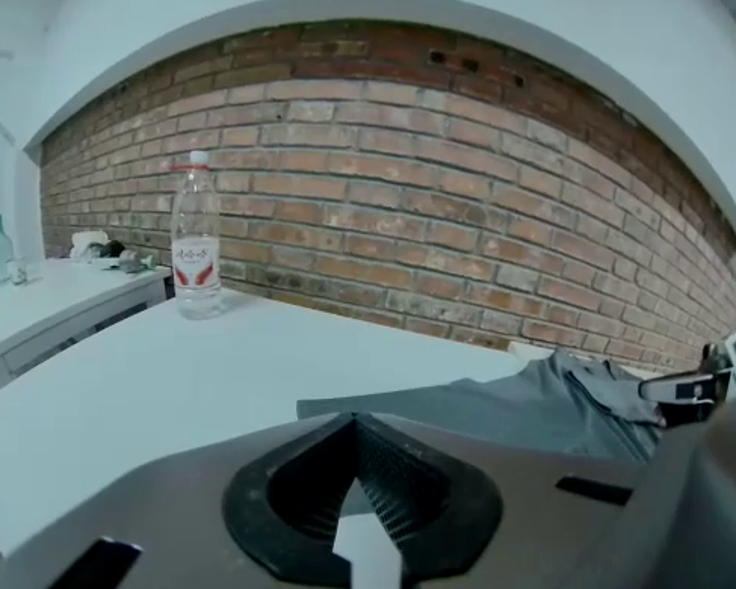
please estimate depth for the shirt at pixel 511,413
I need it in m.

0.284

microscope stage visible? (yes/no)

No

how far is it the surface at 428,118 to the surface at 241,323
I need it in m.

0.577

